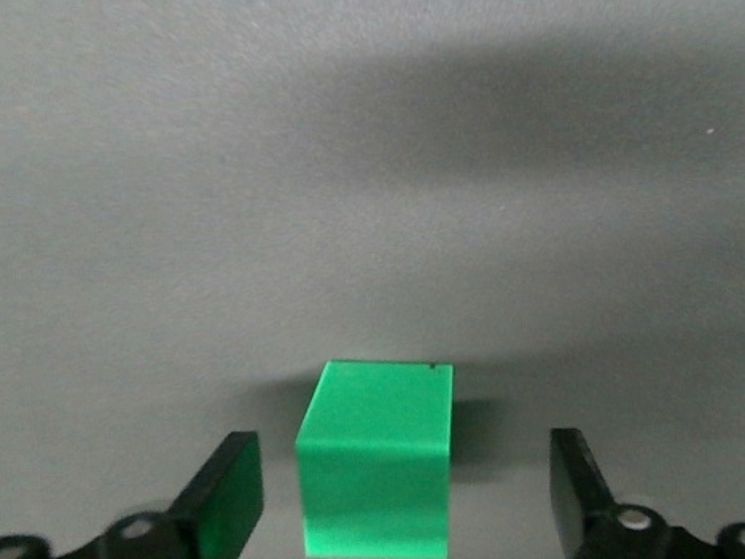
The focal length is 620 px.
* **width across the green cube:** 3.3 centimetres
